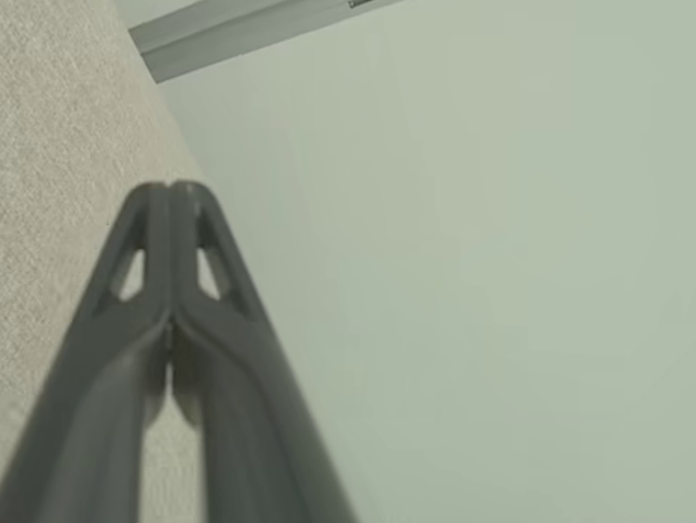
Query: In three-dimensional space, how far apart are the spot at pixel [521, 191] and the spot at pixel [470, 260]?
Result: 10.2 centimeters
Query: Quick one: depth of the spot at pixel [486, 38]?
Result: 71.7 centimeters
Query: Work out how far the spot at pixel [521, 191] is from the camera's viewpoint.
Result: 82.9 centimeters
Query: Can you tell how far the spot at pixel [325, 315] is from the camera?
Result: 95.4 centimeters
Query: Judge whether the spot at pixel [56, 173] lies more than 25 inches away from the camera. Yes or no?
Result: no
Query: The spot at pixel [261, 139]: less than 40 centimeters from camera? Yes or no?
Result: no
